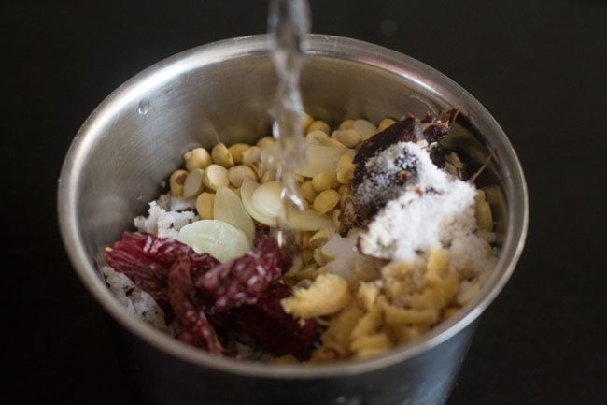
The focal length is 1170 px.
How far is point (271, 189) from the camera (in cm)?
28.7
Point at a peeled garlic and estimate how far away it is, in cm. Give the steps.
Position in the image: (215, 239)
Edge pixels: (179, 231), (251, 247)
Apparent size = √((251 - 179)² + (247 - 231)²) = 74 px
Actual size ≈ 1.8 cm
Distance = focal length × actual size / apparent size = 1170 × 1.8 / 74 = 28.5 cm
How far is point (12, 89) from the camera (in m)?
0.35
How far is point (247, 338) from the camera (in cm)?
25.9
